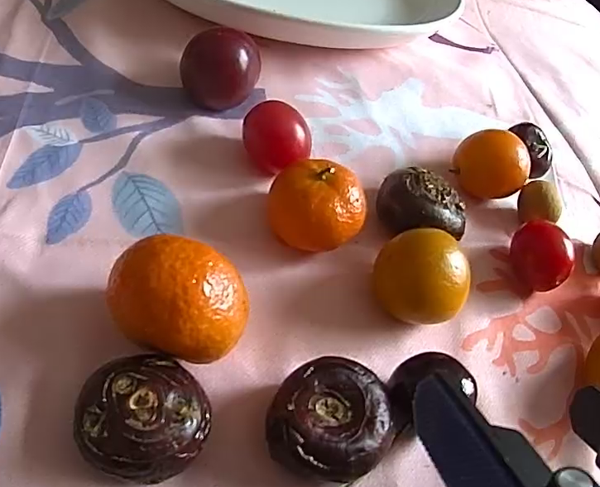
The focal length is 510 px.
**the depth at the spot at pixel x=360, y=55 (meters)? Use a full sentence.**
Seen from the camera, the spot at pixel x=360, y=55 lies at a depth of 0.296 m.

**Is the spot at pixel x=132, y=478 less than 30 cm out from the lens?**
Yes

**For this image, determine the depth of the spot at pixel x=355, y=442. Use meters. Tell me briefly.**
The spot at pixel x=355, y=442 sits 0.145 m from the camera.

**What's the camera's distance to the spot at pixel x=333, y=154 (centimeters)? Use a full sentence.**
From the lens, the spot at pixel x=333, y=154 is about 24.3 cm away.

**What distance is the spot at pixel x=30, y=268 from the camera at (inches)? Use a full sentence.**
Along the camera's viewing axis, the spot at pixel x=30, y=268 is 6.7 in out.

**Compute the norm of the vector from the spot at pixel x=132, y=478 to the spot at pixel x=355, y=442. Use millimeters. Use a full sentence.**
A string stretched from the spot at pixel x=132, y=478 to the spot at pixel x=355, y=442 would measure 66 mm.

